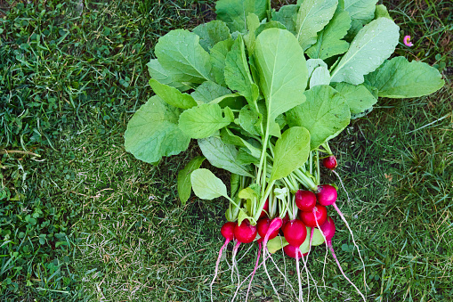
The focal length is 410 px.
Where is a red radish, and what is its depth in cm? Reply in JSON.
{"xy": [314, 216], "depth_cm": 45.4}
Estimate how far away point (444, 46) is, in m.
0.512
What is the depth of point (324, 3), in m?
0.437
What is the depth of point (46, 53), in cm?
53.6
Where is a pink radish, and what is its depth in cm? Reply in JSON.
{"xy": [295, 232], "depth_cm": 45.7}
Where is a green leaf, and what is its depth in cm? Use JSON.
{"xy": [280, 70], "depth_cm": 40.5}
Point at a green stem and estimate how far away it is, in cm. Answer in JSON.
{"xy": [263, 199], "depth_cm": 44.8}
